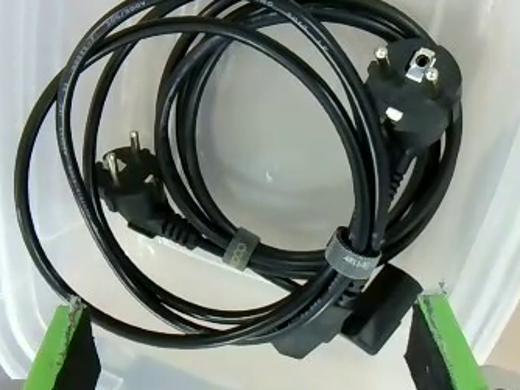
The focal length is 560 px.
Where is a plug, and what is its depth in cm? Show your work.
Pixel: (414, 75)
Opposite edges: (395, 42), (441, 134)
Size in pixels = sqrt((441 - 395)**2 + (134 - 42)**2) = 103 px
Actual size ~ 3.9 cm
Distance = focal length * actual size / size in pixels = 560 * 3.9 / 103 = 21.2 cm
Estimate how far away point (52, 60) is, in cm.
23.5
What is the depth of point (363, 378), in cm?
34.0
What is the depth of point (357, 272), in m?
0.216
